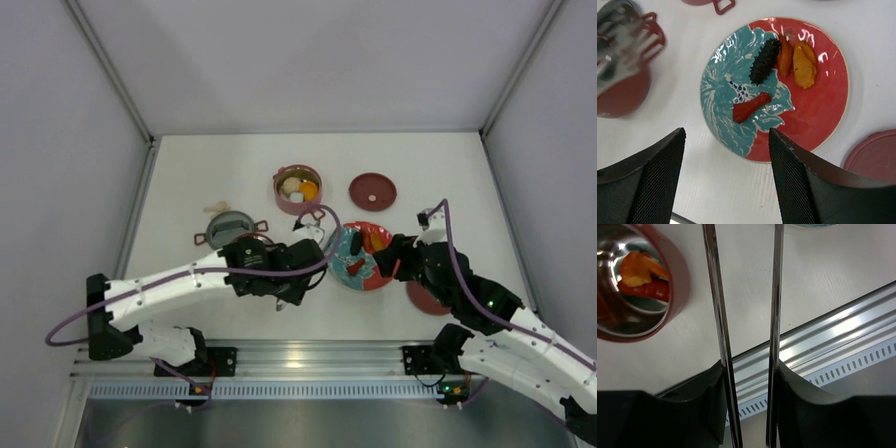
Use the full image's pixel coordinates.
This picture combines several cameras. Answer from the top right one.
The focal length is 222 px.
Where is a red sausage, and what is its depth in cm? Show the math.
Position in the image: (750, 107)
Endpoints: (732, 118), (766, 92)
Apparent size = sqrt((766 - 732)**2 + (118 - 92)**2) = 43 px
Physical size ~ 6.1 cm
Depth = focal length * physical size / apparent size = 222 * 6.1 / 43 = 31.5 cm
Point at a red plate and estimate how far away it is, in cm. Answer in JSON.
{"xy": [821, 105], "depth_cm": 29.1}
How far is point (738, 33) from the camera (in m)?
0.351
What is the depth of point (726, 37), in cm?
35.5
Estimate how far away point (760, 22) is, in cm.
34.0
